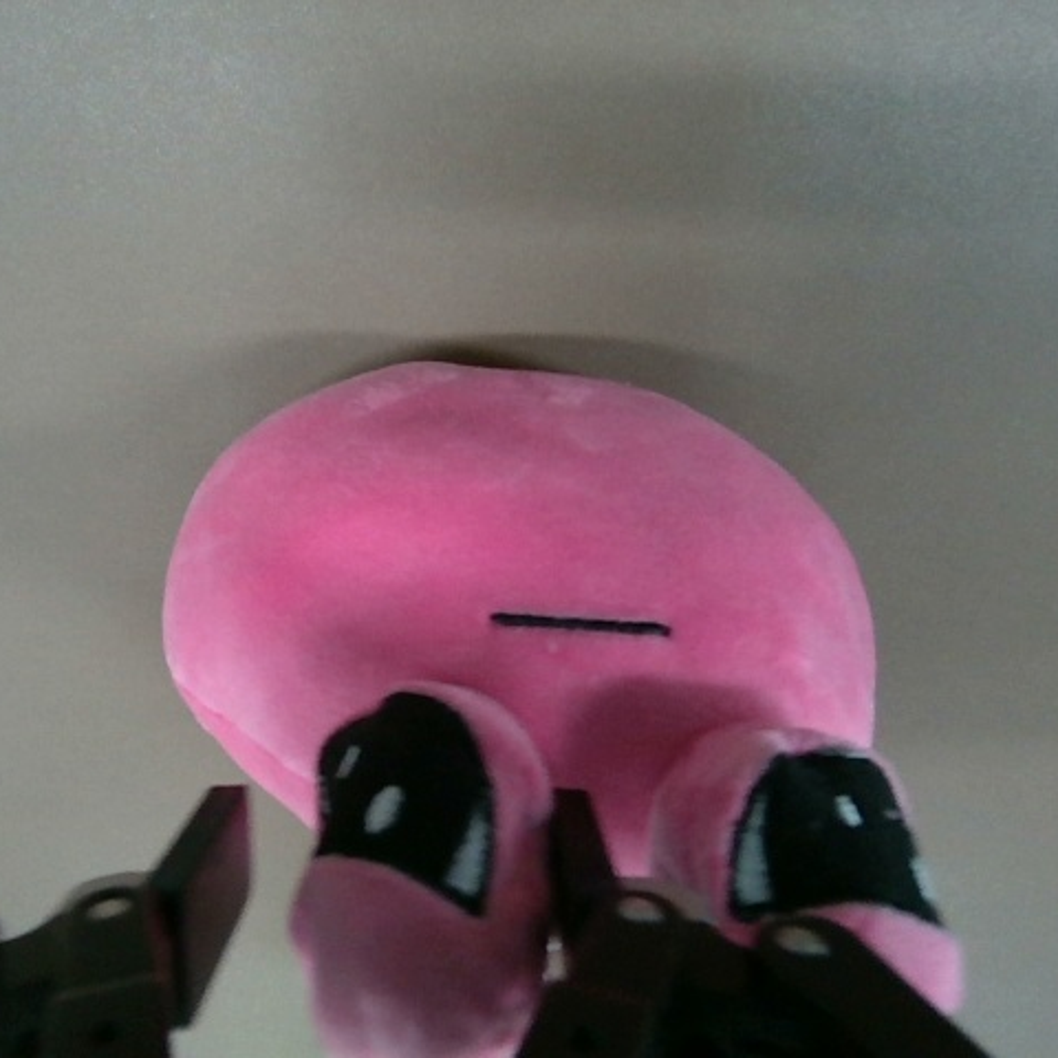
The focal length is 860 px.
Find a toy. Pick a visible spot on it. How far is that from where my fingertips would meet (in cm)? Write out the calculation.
Where the fingertips would meet: pixel (396, 861), depth ≈ 16.4 cm
Toy: pixel (508, 554), depth ≈ 17.8 cm
Forward = object depth − fingertip depth = 17.8 − 16.4 = 1.4 cm
Right of the fingertips ≈ 2.2 cm
Down from the fingertips ≈ -5.9 cm
Distance = √(forward² + right² + down²) = √(1.4² + 2.2² + (-5.9)²) = 6.5 cm
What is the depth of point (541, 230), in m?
0.255
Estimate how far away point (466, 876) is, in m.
0.127
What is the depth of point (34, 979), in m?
0.106
